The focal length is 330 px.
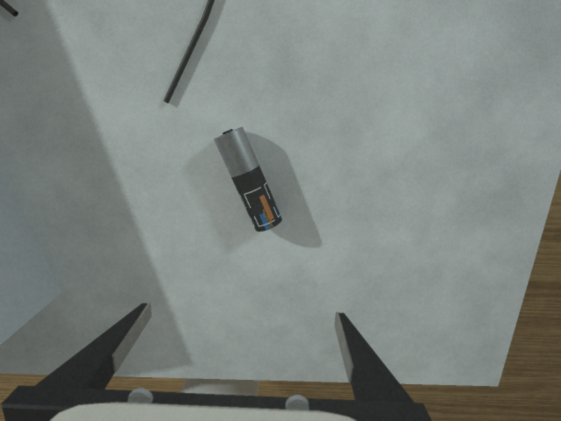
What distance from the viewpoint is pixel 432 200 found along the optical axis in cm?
24.1

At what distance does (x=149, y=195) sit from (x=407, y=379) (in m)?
0.269

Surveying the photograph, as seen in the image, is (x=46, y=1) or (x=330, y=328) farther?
(x=330, y=328)

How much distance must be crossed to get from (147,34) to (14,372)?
1.036 feet

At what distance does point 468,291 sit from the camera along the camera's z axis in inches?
10.41

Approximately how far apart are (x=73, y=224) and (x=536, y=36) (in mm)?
343

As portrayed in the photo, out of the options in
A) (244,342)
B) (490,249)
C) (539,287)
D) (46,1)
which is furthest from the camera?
(539,287)

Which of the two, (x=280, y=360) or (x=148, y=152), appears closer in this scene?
(x=148, y=152)

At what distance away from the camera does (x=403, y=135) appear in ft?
0.743

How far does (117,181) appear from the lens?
0.789ft

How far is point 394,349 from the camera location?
28.4 centimetres

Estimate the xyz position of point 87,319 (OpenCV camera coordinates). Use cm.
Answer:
(-16.4, 9.3, 28.0)

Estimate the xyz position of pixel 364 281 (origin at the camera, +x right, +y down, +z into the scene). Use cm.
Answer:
(6.7, 5.6, 26.3)

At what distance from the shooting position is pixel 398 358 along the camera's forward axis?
0.287m

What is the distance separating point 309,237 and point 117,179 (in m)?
0.148

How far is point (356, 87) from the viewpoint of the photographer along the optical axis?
0.217 meters

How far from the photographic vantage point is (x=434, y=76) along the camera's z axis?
214mm

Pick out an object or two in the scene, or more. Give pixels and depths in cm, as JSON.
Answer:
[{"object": "battery", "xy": [248, 179], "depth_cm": 21.7}]
